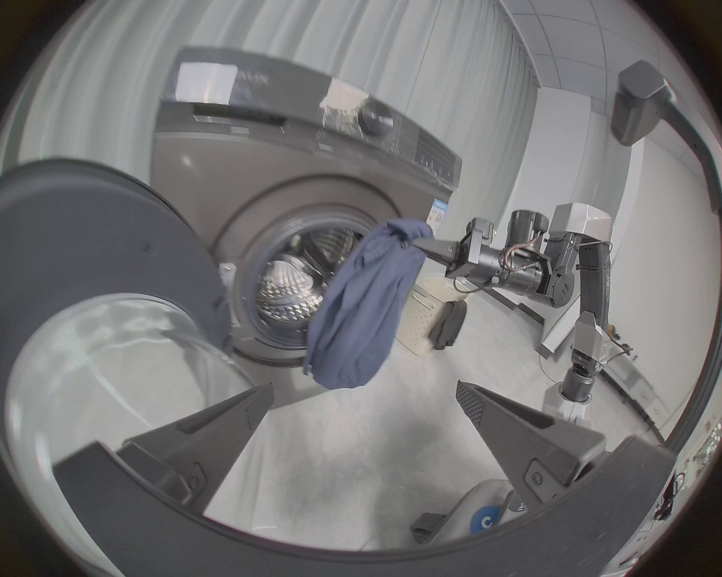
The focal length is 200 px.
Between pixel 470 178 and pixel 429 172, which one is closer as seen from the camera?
pixel 429 172

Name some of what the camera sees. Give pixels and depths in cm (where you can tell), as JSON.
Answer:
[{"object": "navy blue garment", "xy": [362, 308], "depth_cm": 27.6}, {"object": "cream perforated laundry basket", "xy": [422, 316], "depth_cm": 89.6}, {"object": "round door", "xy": [90, 248]}]

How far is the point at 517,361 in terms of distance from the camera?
116.8 centimetres

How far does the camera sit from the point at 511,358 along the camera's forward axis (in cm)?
119.1

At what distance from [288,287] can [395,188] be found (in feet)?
1.645

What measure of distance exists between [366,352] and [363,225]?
0.236 meters

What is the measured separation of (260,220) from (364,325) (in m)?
0.221

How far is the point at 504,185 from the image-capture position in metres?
1.683

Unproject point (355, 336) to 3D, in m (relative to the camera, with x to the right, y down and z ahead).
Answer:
(-0.008, 0.072, 0.287)

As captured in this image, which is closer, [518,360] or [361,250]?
[361,250]

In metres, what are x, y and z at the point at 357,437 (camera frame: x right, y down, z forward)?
(-0.011, 0.499, 0.552)

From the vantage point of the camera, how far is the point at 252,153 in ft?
0.652

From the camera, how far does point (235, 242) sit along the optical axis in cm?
25.7

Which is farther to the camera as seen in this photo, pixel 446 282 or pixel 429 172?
pixel 446 282

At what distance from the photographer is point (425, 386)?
0.815 meters

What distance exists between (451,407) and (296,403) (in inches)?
25.72

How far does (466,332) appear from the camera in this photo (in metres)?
1.332

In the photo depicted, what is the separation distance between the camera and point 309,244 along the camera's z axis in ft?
2.081
